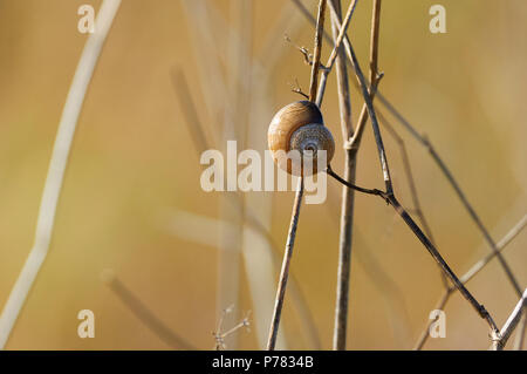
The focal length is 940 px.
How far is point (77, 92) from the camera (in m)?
0.240
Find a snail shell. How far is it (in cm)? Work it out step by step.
Location: (299, 136)
Opposite edges: (298, 175), (300, 101)
Apparent span = √((300 − 298)² + (175 − 101)²) = 74 px
Actual span ≈ 1.5 cm
Distance = focal length × actual span ÷ apparent span = 940 × 1.5 ÷ 74 = 19.1 cm
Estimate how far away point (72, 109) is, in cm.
24.0
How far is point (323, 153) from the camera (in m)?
0.194
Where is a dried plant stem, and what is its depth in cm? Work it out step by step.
Location: (395, 201)
Opposite edges: (332, 8), (495, 330)
Apparent span = √((495 − 332)² + (330 − 8)²) = 361 px
Actual span ≈ 7.2 cm
Distance = focal length × actual span ÷ apparent span = 940 × 7.2 ÷ 361 = 18.7 cm
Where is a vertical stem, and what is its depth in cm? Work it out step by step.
Location: (286, 267)
Opposite edges: (269, 349), (301, 177)
Apparent span = √((301 − 269)² + (349 − 177)²) = 175 px
Actual span ≈ 3.6 cm
Distance = focal length × actual span ÷ apparent span = 940 × 3.6 ÷ 175 = 19.3 cm
